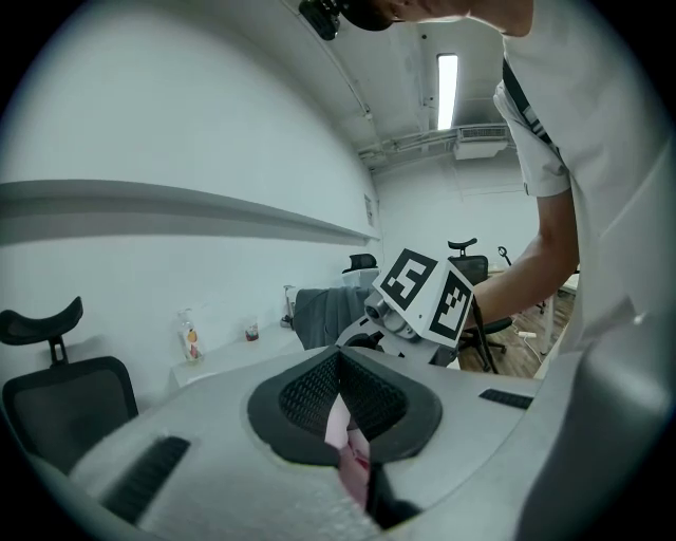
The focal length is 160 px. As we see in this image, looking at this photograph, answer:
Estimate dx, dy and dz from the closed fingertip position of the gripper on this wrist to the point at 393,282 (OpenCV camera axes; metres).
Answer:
(0.049, -0.039, 0.045)

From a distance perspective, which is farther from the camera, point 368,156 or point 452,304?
point 368,156

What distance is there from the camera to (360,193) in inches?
93.00

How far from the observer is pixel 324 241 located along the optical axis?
166.3 cm

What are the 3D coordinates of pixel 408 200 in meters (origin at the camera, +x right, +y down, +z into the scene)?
(1.444, -1.380, 2.933)

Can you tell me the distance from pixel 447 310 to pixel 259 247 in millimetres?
1048

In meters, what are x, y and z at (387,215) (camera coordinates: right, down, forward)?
(1.051, -1.116, 3.162)

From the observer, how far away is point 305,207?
1.17m

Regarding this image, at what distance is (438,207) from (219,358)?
362.2 cm

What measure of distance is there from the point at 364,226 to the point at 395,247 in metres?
1.10

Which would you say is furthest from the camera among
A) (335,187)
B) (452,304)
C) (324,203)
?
(335,187)

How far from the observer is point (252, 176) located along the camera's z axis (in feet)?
2.50

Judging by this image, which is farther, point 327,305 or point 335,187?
point 335,187

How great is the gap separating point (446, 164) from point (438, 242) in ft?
5.29

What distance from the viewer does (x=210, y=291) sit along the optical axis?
0.68 meters

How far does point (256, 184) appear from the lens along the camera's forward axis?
78.0 centimetres

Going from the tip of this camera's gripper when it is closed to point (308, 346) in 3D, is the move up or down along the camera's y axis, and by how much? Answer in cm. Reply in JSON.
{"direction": "down", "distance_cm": 16.2}

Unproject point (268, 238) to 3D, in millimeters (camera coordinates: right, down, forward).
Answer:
(-462, -207, 1035)

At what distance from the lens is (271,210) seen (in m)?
0.94

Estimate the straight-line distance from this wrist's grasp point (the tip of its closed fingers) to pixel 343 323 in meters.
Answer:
0.24

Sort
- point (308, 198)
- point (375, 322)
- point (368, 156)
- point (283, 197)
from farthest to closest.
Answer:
point (368, 156) → point (308, 198) → point (283, 197) → point (375, 322)

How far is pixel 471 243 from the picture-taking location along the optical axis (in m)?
1.50

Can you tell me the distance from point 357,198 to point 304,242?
1301 mm

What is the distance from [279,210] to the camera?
96.5cm

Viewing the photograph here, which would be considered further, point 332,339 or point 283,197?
point 283,197

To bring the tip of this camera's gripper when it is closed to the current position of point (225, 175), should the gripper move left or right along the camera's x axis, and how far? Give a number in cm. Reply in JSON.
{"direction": "left", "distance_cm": 54.4}

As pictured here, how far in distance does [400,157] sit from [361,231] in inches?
81.06
